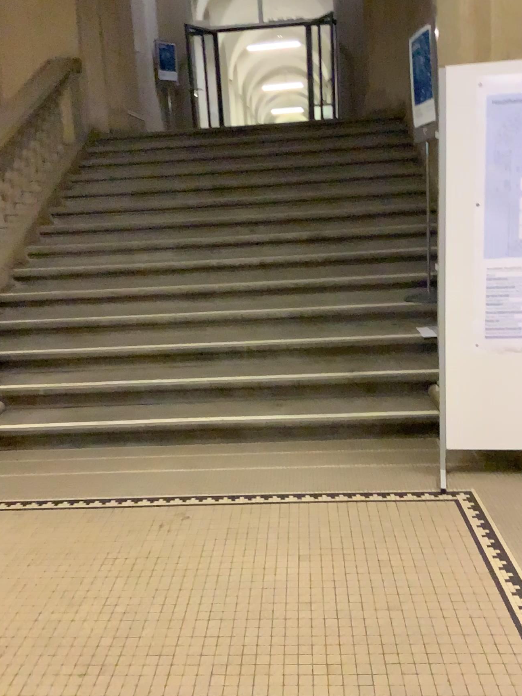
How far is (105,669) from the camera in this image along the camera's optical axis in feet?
6.73

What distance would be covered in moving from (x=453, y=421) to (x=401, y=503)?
1.69 feet

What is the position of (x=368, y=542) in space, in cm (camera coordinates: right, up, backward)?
(44, -80, -268)

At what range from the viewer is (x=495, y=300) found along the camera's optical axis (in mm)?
3042

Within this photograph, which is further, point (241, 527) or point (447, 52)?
point (447, 52)

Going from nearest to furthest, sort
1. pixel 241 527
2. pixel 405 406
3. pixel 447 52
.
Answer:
pixel 241 527 < pixel 447 52 < pixel 405 406

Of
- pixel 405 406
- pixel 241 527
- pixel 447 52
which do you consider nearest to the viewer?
pixel 241 527

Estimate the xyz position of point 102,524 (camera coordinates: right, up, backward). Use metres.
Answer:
(-0.71, -0.79, -2.93)

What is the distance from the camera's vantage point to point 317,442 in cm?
378

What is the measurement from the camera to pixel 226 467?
3505 mm

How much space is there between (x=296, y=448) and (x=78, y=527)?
1.31 meters

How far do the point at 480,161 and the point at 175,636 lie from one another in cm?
233

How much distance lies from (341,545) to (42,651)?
3.89ft

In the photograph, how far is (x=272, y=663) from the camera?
2.04m

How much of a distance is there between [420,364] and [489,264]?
1.29 m

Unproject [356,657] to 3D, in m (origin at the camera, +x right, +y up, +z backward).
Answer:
(0.30, -0.96, -2.05)

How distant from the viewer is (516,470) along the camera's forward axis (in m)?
3.27

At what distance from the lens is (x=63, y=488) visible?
335 cm

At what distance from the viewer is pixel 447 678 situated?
6.38ft

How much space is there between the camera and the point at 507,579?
94.0 inches

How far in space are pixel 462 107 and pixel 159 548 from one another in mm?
2345
